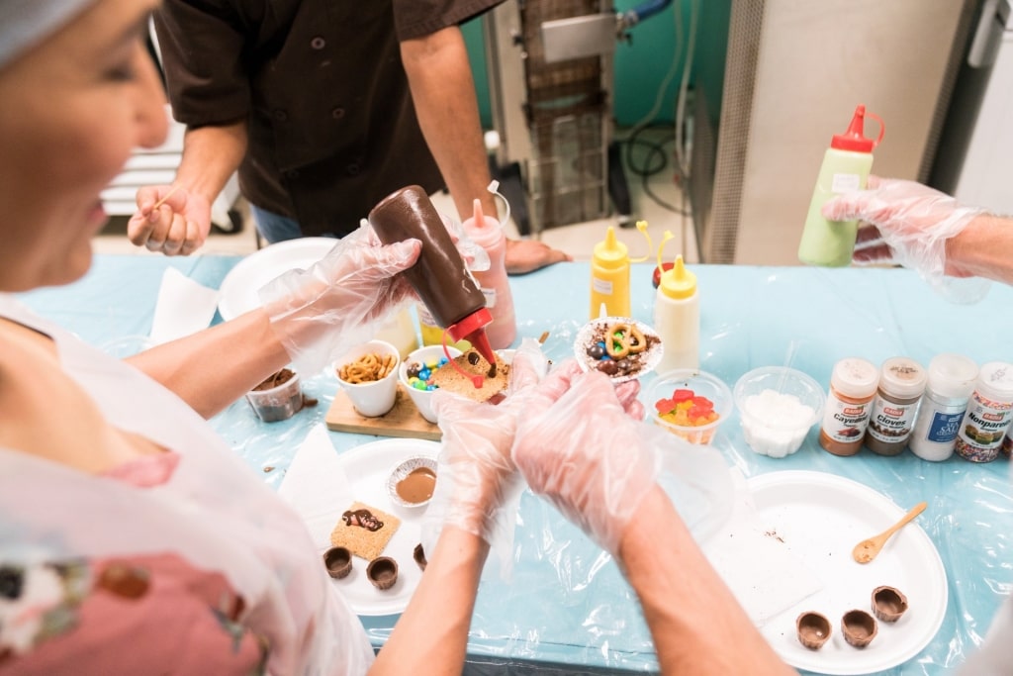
Edge to edge, how wide is the light green squeeze bottle located at <837, 181>? Answer in mm. Tell me briefly.
The light green squeeze bottle located at <837, 181>: about 53 mm.
Would you mind estimating how wide the chocolate squeeze bottle located at <435, 266> is? Answer in mm. Tell me briefly.
I'd say 55 mm.
Estimate the actual length of the light green squeeze bottle located at <837, 181>. Answer in mm. Tell me briefly.
I'd say 179 mm.
What's the real length of the chocolate squeeze bottle located at <435, 266>, longest dimension? Answer in mm. Tell me briefly.
That's around 191 mm.
